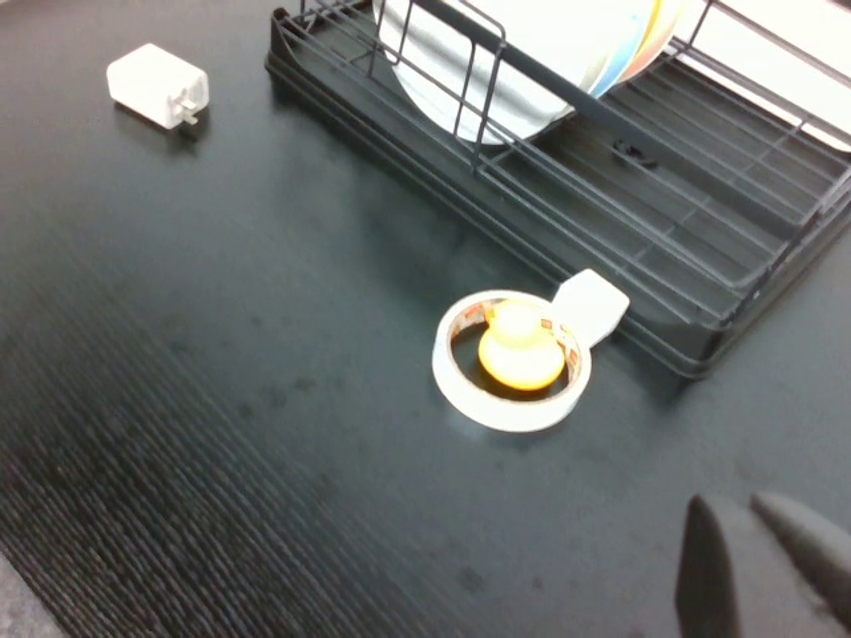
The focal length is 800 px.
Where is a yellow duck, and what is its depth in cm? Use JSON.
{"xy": [521, 352], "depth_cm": 47.4}
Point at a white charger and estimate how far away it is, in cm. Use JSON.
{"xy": [157, 85], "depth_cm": 56.9}
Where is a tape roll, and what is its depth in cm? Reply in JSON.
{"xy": [497, 412], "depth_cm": 46.0}
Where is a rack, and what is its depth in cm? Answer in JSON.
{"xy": [693, 226], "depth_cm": 60.5}
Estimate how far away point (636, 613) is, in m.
0.408
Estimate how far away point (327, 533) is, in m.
0.410
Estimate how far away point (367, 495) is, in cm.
42.7
